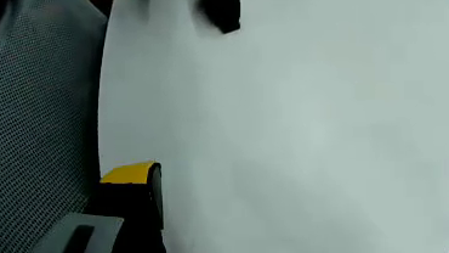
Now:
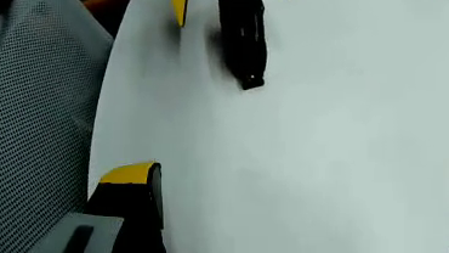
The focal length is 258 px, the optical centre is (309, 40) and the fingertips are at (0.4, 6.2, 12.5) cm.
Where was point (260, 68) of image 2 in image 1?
[236, 15]
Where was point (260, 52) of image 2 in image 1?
[235, 2]
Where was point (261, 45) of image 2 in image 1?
out of view
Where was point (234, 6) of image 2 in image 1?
out of view
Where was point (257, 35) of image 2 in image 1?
out of view
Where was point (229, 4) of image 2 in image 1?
out of view
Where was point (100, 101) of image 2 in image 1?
[101, 77]
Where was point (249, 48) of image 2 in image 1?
[226, 0]
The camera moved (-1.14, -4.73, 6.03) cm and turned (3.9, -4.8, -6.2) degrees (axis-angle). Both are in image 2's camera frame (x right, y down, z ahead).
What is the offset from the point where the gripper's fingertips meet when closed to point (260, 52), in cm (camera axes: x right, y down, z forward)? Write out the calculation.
Match in image 1: (235, 2)
Lens distortion: too large to triangulate
Depth ~ 26.6 cm
Right of the camera ~ -5.2 cm
Down from the camera ~ 1.3 cm
Offset = (right, down, depth) - fingertips = (-5.2, 1.3, 26.6) - (0.4, 6.2, 12.5) = (-5.6, -4.9, 14.1) cm
Between the fingers? no
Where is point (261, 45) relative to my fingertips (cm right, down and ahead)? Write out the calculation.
Match in image 1: out of view, so can't triangulate
Depth ~ 26.6 cm
Right of the camera = (x - centre x) * depth / focal length = (261 - 309) * 26.6 / 258 = -4.9 cm
Down from the camera = (y - centre y) * depth / focal length = (45 - 40) * 26.6 / 258 = 0.5 cm
Offset = (right, down, depth) - fingertips = (-4.9, 0.5, 26.6) - (0.4, 6.2, 12.5) = (-5.3, -5.7, 14.1) cm
Between the fingers? no
